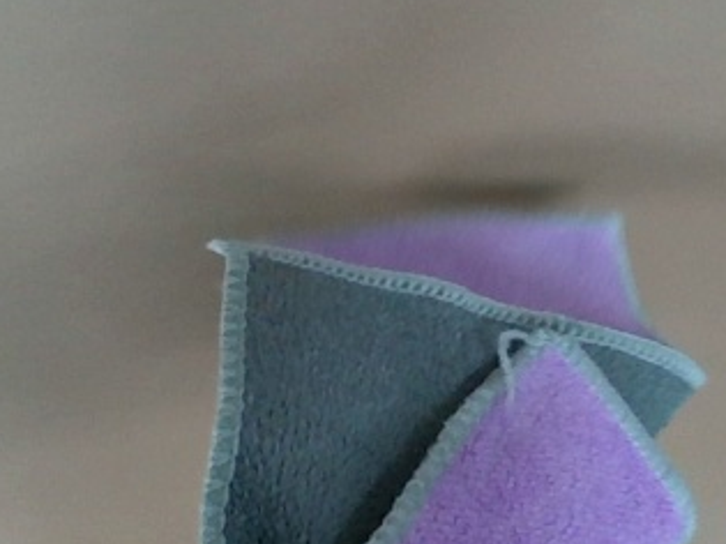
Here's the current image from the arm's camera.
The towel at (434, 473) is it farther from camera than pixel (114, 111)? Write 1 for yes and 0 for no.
0
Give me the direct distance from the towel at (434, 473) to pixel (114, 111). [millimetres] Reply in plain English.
distance from the towel at (434, 473) to pixel (114, 111) is roughly 271mm
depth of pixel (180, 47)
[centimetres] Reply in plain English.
Measured from the camera, pixel (180, 47) is 37.1cm away.
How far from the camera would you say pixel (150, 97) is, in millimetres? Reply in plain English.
In this image, the depth of pixel (150, 97) is roughly 385mm.
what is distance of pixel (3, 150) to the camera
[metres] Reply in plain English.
Pixel (3, 150) appears at a camera distance of 0.410m.
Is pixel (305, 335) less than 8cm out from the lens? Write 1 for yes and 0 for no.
0
